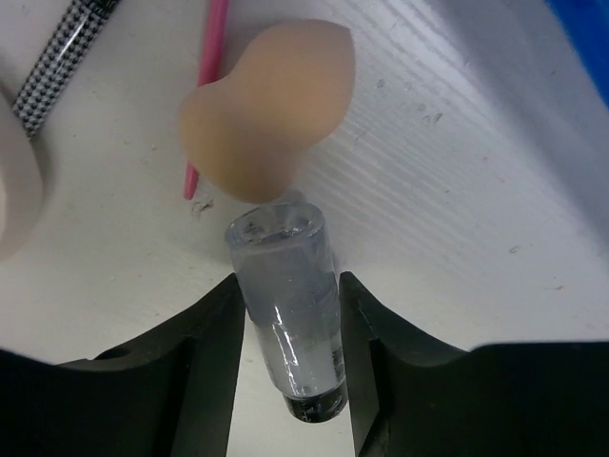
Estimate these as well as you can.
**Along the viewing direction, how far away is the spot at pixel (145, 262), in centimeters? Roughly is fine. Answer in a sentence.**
The camera is separated from the spot at pixel (145, 262) by 15 cm.

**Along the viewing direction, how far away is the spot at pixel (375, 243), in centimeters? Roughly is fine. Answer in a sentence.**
The camera is separated from the spot at pixel (375, 243) by 15 cm.

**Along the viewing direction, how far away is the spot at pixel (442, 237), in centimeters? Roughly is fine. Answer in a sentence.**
The camera is separated from the spot at pixel (442, 237) by 15 cm.

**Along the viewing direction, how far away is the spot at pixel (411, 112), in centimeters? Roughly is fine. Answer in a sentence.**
The camera is separated from the spot at pixel (411, 112) by 13 cm.

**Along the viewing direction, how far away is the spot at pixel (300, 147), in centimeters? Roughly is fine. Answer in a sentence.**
The camera is separated from the spot at pixel (300, 147) by 11 cm.

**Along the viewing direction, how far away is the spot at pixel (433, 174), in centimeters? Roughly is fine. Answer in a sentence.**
The camera is separated from the spot at pixel (433, 174) by 14 cm.

